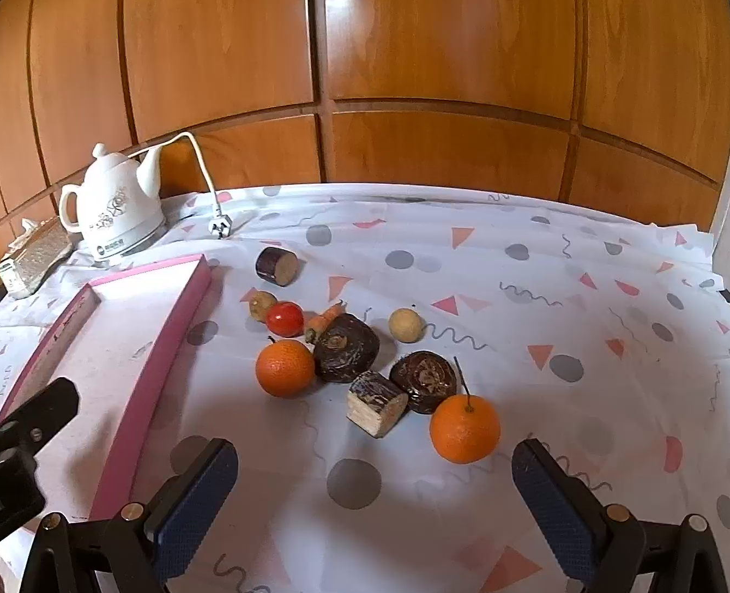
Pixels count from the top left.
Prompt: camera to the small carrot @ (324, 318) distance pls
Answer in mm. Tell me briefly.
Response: About 255 mm.

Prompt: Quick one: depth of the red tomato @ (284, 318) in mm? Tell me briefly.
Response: About 257 mm from the camera.

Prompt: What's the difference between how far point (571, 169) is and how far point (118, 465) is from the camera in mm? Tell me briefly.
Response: By about 296 mm.

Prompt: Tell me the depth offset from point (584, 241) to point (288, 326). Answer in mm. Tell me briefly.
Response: Estimated -85 mm.

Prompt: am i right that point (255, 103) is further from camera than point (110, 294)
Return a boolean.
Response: True

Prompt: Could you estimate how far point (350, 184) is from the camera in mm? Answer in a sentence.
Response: I'd estimate 489 mm.

